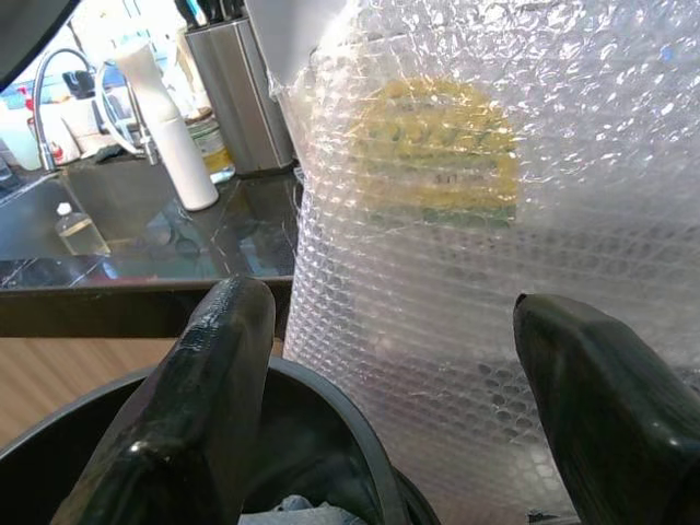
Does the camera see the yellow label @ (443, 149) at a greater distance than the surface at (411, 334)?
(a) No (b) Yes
a

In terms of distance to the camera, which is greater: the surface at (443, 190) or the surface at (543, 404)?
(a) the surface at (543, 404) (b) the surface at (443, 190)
b

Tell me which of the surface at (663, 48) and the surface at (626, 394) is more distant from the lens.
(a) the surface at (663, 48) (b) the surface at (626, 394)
a

